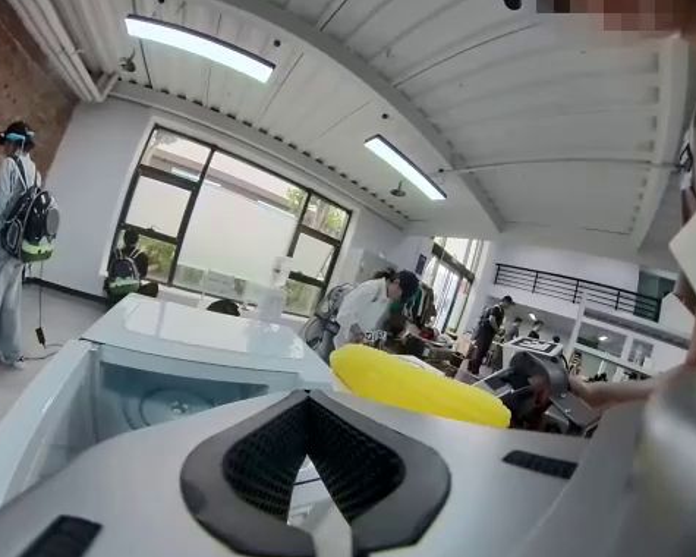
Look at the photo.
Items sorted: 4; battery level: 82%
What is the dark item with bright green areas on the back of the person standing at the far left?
A backpack
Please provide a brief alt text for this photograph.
A wide-angle view from a gripper shows a bright indoor workspace with several people in the background.
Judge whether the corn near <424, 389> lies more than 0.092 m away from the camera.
Yes
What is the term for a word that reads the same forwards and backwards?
A palindrome
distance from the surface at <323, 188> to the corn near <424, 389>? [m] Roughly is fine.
3.7 m
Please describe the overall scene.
The photograph shows a bright indoor space with large windows, a pale ceiling and long ceiling lights. A gripper and an elongated yellow object occupy the foreground, beside a pale appliance-like unit with an open-looking compartment. Several people are standing or working in the background.
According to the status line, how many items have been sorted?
4 items
